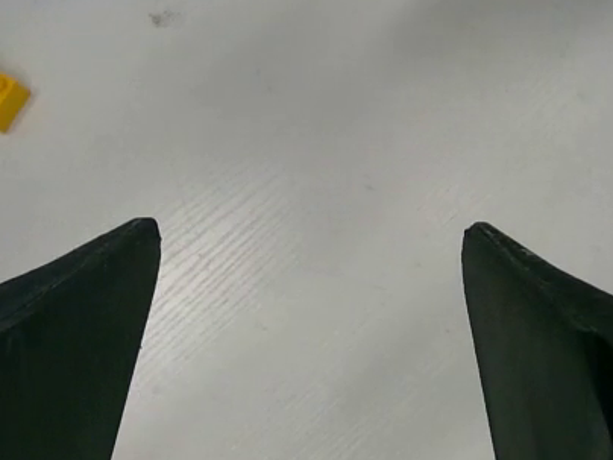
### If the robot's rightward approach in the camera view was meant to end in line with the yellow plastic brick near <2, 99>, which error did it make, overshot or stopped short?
overshot

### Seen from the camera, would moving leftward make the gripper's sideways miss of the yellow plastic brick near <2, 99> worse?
no

